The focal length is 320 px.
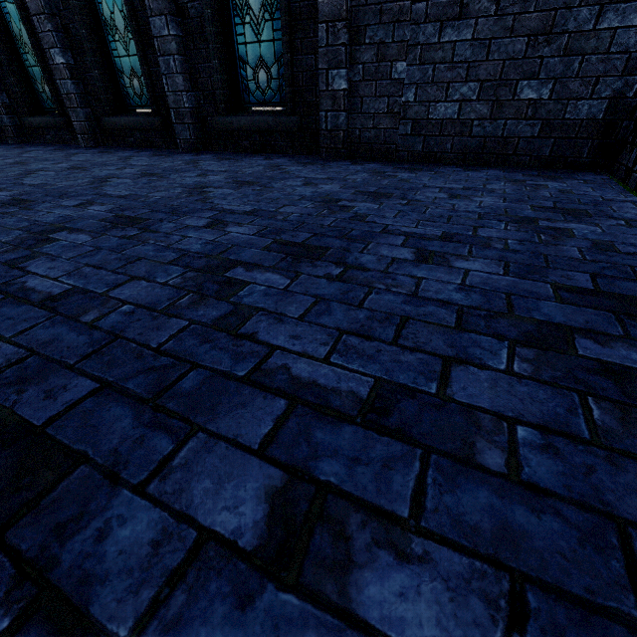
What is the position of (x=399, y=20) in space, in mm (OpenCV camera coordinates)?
(988, -3630, 3879)

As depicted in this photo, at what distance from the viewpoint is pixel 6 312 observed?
4.44 ft

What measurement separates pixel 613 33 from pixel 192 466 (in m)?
5.24

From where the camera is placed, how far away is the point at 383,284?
59.3 inches

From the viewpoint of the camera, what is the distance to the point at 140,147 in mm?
6875

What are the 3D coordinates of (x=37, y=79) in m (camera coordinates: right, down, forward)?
(-6.60, -5.62, 7.47)

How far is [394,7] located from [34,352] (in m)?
5.10

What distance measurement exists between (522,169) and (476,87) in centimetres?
115

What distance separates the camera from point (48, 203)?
291 centimetres

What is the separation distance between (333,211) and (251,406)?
200 cm

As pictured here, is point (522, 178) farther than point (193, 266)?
Yes

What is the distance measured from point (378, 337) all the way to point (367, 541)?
2.18 feet

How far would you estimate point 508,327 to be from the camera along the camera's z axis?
3.93ft

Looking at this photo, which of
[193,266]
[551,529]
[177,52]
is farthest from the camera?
[177,52]

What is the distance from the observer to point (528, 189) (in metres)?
3.06

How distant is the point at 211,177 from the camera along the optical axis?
384 centimetres

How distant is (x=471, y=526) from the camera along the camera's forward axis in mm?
641

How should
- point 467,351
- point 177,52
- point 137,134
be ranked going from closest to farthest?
point 467,351
point 177,52
point 137,134

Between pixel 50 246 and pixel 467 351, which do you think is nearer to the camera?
pixel 467 351

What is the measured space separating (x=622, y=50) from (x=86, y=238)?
17.3ft

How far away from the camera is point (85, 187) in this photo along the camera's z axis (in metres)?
3.47

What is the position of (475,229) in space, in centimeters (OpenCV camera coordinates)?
(105, -60, 213)

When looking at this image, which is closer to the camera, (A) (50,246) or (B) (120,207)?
(A) (50,246)
